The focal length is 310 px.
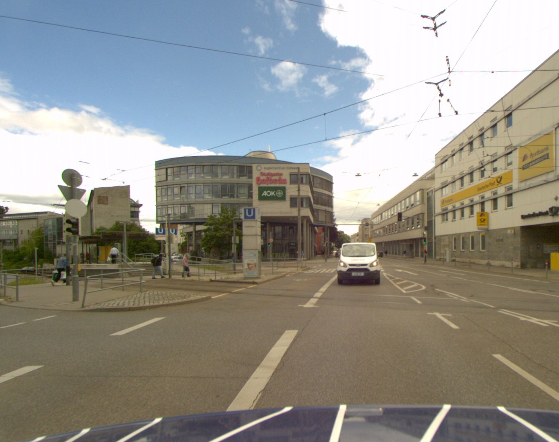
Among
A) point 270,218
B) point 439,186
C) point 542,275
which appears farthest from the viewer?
point 270,218

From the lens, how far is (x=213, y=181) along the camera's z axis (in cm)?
5689

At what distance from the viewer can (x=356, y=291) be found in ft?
38.6

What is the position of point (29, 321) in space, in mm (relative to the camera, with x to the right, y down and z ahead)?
(-6205, 2661, 9227)

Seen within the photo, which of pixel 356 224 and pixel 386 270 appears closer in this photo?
pixel 386 270

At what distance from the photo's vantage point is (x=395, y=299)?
31.0 ft

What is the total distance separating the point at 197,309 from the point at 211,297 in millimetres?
2216

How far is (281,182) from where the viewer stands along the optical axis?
4702 cm

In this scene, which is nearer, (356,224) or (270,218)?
(356,224)

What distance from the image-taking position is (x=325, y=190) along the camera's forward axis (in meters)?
64.8

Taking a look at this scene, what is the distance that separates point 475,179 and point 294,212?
24.9m

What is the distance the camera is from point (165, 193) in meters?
62.7

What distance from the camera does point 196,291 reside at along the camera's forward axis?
13.8m

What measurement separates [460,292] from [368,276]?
13.5ft

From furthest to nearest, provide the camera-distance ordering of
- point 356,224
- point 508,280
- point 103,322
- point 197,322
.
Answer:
point 356,224 → point 508,280 → point 103,322 → point 197,322

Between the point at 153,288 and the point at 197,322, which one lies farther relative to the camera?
the point at 153,288

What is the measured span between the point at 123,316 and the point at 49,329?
1396mm

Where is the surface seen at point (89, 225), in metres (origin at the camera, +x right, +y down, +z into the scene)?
(-47.11, 1.80, 92.08)

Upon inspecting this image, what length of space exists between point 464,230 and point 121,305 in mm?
33299

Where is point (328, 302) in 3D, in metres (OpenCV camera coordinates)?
(1.58, 2.56, 9.33)

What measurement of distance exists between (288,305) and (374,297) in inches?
122

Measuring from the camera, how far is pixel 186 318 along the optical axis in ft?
27.0

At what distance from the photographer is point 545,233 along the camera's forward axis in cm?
2085
